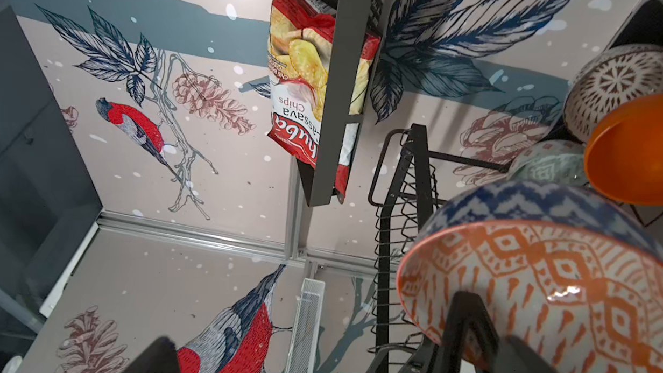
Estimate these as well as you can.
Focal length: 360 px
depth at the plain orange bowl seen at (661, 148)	13.3 inches
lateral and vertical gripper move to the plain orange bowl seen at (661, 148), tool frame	right: 12.0 inches and down: 2.6 inches
